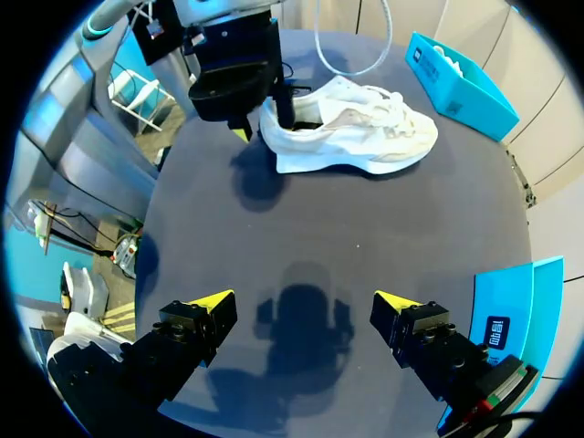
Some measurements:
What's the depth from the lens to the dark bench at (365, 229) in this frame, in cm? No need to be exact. 28 cm
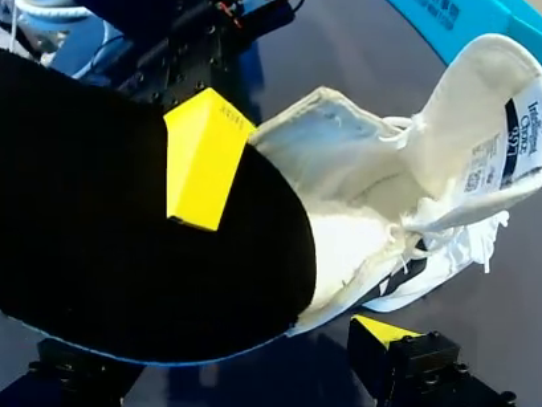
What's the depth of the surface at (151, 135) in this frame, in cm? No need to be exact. 8 cm
